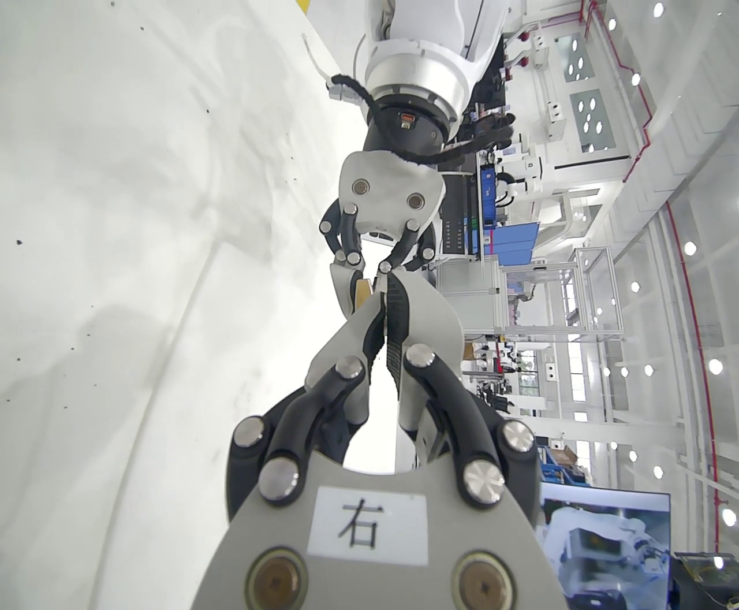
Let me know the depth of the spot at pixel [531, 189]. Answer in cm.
335.7
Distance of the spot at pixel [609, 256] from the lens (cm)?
272.2
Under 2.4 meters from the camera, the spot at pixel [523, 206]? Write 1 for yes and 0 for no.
0
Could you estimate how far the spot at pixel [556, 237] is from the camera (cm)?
553.7
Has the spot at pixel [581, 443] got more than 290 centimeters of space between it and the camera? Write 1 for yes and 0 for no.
1
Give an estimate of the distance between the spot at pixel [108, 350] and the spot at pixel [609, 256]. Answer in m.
3.656
